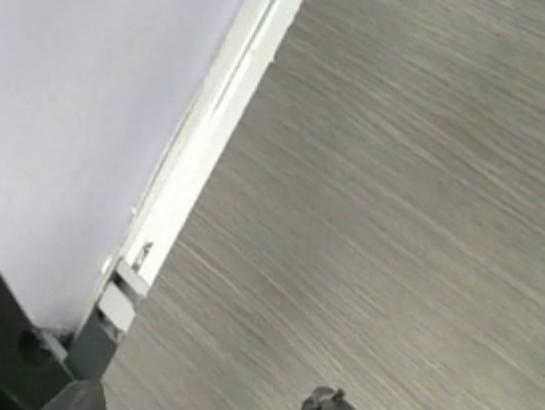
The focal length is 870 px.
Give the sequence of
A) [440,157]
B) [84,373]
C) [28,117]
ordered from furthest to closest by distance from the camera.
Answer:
[84,373], [28,117], [440,157]

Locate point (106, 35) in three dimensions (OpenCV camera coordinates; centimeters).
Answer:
(-10.2, -10.3, 53.7)

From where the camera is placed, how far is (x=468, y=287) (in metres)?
0.413

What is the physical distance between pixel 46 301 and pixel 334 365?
259mm

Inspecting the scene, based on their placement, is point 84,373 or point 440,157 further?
point 84,373

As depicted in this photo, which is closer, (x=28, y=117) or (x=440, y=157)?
(x=440, y=157)

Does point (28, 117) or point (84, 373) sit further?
point (84, 373)

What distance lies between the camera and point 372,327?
441 mm

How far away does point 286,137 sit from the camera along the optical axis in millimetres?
501

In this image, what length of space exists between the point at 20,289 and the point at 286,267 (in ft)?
0.726

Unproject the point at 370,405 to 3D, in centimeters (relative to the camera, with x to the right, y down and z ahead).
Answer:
(4.9, 10.1, 43.4)

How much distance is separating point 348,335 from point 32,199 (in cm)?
24.2

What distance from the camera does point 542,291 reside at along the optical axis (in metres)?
0.391

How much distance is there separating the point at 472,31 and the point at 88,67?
0.235 meters

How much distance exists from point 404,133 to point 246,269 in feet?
0.395

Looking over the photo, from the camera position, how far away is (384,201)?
451mm

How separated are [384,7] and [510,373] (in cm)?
20.4

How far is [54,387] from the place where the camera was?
0.183m

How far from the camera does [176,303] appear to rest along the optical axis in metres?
0.531

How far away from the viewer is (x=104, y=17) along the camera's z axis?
53.1 cm

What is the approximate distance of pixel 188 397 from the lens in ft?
1.673

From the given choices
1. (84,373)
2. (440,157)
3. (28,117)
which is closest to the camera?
(440,157)

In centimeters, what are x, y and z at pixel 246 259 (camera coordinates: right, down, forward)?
(-1.6, 3.2, 50.3)
